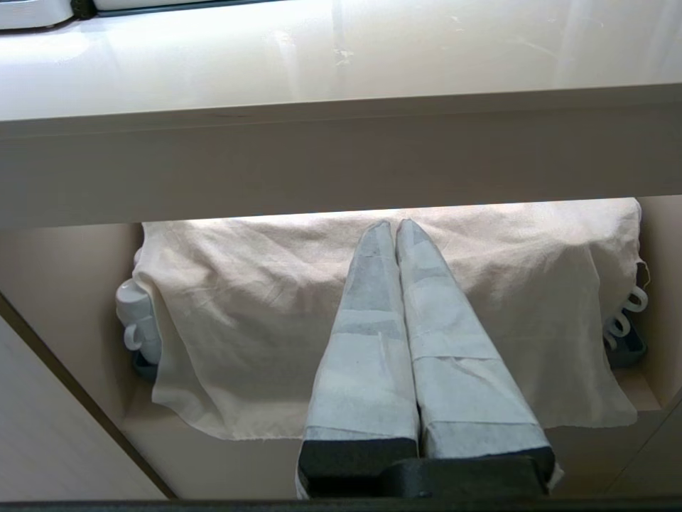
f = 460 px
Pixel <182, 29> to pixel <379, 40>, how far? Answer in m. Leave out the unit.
0.211
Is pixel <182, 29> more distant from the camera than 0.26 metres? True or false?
true
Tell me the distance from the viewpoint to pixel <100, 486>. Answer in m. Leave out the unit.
0.801
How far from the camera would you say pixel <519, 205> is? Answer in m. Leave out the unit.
0.652
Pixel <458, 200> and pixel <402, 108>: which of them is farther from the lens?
pixel <458, 200>
